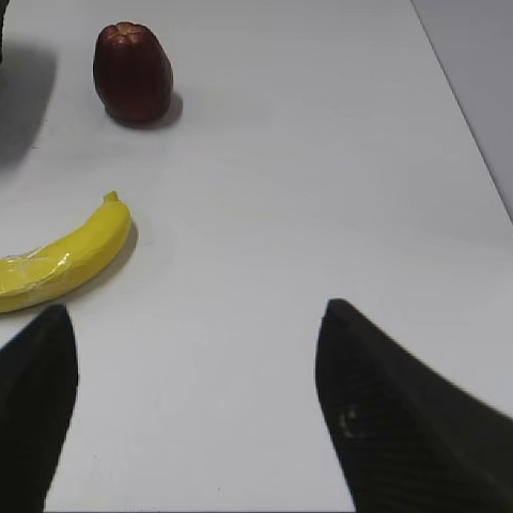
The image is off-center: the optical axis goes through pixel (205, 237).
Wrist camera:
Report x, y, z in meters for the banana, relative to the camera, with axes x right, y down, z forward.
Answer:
-0.132, 0.025, 0.360
